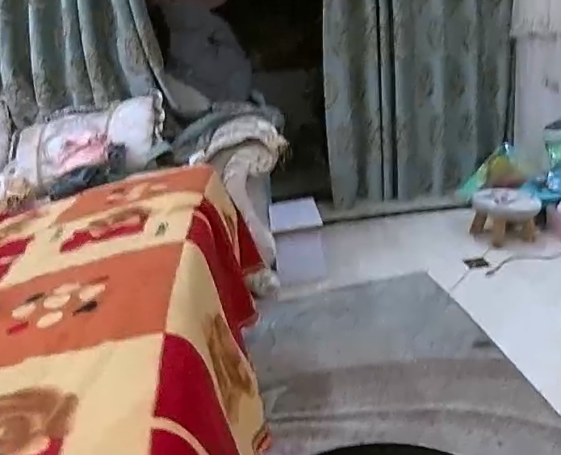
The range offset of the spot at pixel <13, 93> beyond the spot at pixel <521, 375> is 0.88 m.
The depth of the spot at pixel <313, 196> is 2.44 m.
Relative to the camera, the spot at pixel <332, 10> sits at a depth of 2.05 m.
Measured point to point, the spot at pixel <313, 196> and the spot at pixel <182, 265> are 1.84 m apart.
